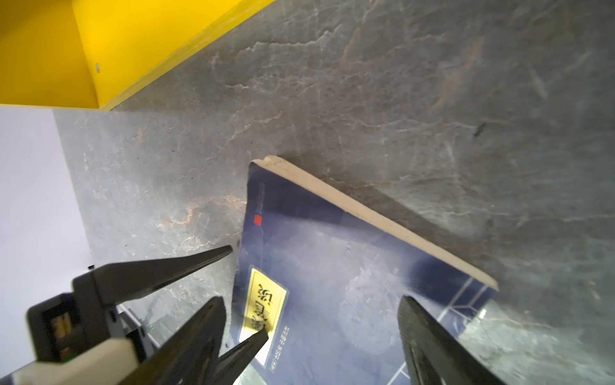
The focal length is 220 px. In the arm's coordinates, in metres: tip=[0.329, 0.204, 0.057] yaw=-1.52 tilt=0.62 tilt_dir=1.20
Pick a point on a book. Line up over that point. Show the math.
Book: pixel (330, 262)
Where the gripper would land: (342, 265)
Gap right in the picture ≈ -0.008 m
Gap up in the picture ≈ -0.001 m
Picture right, in the arm's axes = (cos(yaw), sin(yaw)) = (cos(-1.52), sin(-1.52)) = (0.051, -0.999)
Picture up, in the arm's axes = (-sin(yaw), cos(yaw)) = (0.999, 0.051)
Move = gap right × picture right + gap up × picture up = -0.008 × (0.051, -0.999) + (-0.001) × (0.999, 0.051) = (-0.001, 0.008) m
New position = tip + move = (0.329, 0.204) + (-0.001, 0.008) = (0.328, 0.212) m
Length of the move = √((-0.001)² + 0.008²) = 0.008 m
Lined up before moving (within 0.02 m)? 0.008 < 0.02, so yes
